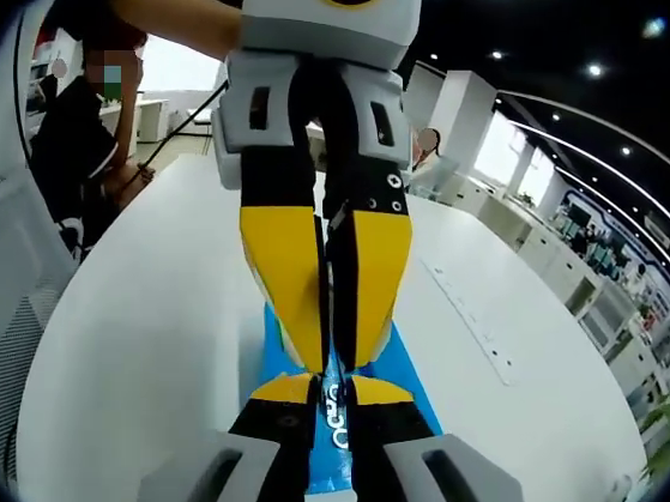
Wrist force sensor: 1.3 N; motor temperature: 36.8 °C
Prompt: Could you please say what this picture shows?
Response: A yellow, black and grey gripper is held over a white table in a large office-like room with people in the background.

Prompt: Is the spot at pixel (330,458) more than 0.22 ft from where the picture was taken? (yes/no)
Response: Yes.

Prompt: please estimate depth for point (176,120)
Report lengths in feet. Round it.
Response: 11

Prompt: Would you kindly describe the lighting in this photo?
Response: Bright indoor lighting, with glowing windows

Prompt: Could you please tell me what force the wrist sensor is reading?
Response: 1.3 N

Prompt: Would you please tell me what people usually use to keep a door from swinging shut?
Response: A doorstop

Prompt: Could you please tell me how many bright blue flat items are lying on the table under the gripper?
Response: There is one bright blue flat item under the gripper.

